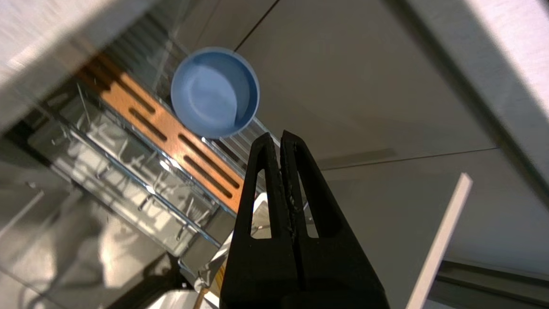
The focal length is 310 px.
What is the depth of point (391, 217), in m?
0.358
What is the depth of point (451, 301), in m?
0.610
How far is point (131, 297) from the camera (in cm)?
85.5
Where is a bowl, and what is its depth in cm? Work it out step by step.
Position in the image: (214, 92)
Edges: (182, 60), (247, 125)
Size in the image = √((247 - 182)² + (125 - 60)²) = 92 px
Actual size ≈ 12.4 cm
Distance from the camera = focal length × actual size / size in the image = 310 × 12.4 / 92 = 41.8 cm
